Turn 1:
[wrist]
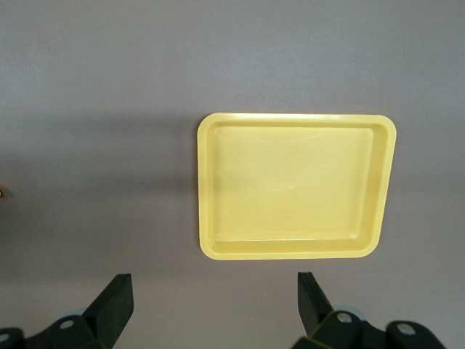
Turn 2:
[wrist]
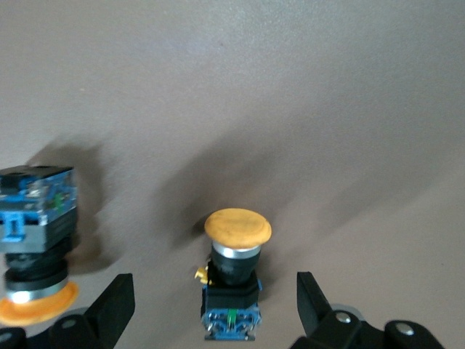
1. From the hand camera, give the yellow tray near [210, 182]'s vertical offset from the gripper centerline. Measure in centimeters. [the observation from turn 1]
up 1.1
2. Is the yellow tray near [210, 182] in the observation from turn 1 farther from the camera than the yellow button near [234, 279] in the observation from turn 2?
yes
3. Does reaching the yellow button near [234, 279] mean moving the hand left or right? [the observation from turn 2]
right
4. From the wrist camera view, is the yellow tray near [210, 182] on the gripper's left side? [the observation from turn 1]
yes
